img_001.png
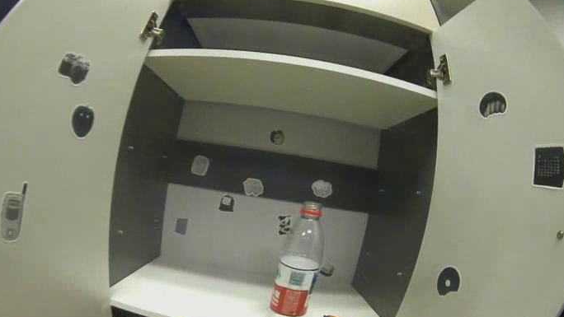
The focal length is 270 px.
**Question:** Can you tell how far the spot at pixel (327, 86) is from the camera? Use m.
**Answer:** 0.447 meters.

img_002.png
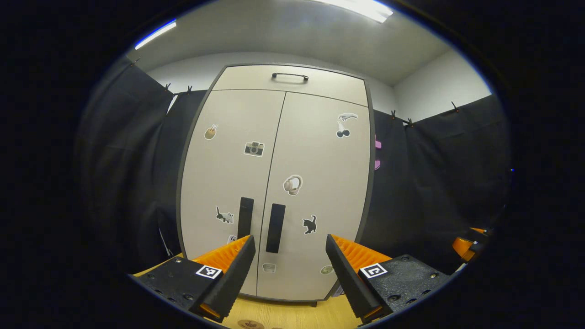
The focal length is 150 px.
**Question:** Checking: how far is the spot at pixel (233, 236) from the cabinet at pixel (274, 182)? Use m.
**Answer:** 0.193 meters.

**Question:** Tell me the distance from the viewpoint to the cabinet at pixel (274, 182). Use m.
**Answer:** 0.326 meters.

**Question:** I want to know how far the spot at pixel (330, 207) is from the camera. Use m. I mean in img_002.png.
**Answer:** 0.324 meters.

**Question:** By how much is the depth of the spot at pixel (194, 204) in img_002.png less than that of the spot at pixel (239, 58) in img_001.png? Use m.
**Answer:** 0.067 meters.

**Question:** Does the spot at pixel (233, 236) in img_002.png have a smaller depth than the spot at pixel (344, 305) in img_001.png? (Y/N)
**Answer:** Y.

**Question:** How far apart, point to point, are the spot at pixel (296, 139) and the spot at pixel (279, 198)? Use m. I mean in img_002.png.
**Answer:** 0.162 meters.

